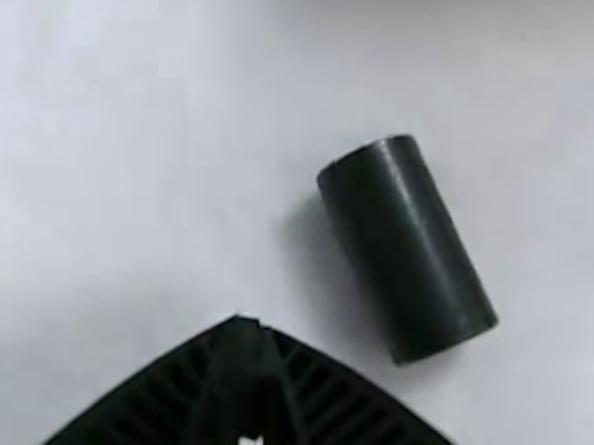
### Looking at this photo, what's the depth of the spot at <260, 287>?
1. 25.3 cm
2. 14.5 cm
2

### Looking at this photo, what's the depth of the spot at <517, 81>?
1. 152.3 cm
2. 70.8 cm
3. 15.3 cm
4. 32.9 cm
3

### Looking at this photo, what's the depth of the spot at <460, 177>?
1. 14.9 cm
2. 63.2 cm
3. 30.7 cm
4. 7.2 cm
1

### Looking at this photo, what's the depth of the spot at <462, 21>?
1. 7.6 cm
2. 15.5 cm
2

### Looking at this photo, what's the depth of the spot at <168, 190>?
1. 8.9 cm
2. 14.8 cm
2

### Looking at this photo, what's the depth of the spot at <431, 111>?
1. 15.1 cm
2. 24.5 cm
1

